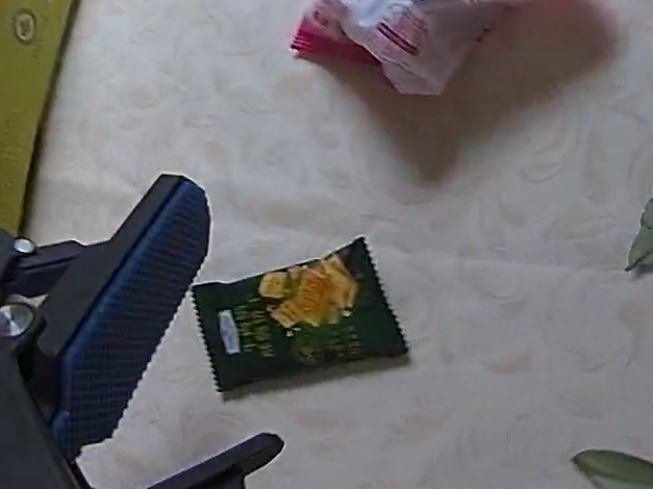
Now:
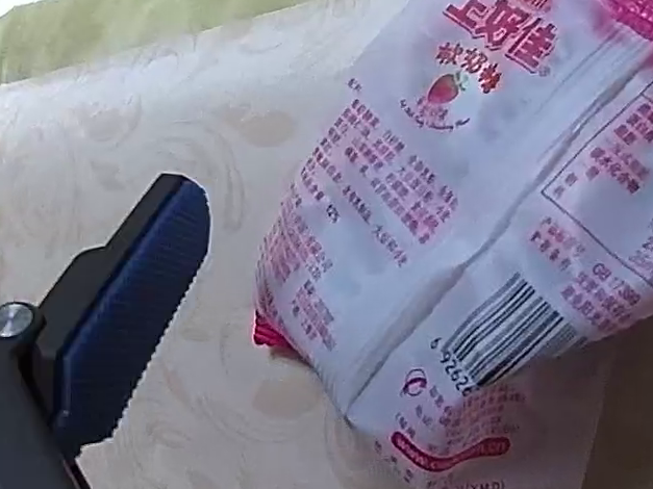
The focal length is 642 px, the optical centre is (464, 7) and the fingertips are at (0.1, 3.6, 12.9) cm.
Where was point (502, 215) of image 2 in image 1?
out of view
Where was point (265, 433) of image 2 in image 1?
[273, 107]
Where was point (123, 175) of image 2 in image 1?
out of view
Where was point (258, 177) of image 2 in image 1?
out of view
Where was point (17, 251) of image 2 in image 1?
[114, 18]
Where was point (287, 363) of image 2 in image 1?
[307, 59]
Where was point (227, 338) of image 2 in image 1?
[271, 50]
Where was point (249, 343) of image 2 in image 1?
[285, 50]
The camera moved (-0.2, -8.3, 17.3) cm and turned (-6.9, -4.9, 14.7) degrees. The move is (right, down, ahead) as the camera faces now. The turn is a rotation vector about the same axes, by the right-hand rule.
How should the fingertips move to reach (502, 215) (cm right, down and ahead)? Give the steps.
Same point in image 1: out of view, so can't triangulate
Depth by eye ≈ 9.4 cm
Right of the camera = (x - centre x) × depth / focal length = (502 - 464) × 9.4 / 642 = 0.6 cm
Down from the camera = (y - centre y) × depth / focal length = (215 - 7) × 9.4 / 642 = 3.0 cm
Offset = (right, down, depth) - fingertips = (0.6, 3.0, 9.4) - (0.1, 3.6, 12.9) = (0.5, -0.6, -3.5) cm
Between the fingers? maybe
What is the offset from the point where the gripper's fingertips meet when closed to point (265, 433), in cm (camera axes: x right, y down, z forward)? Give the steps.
Same point in image 1: (273, 107)
Lens distortion: too large to triangulate
Depth by eye ≈ 13.8 cm
Right of the camera ≈ -5.3 cm
Down from the camera ≈ 11.5 cm
Offset = (right, down, depth) - fingertips = (-5.3, 11.5, 13.8) - (0.1, 3.6, 12.9) = (-5.4, 7.9, 0.9) cm
Between the fingers? no
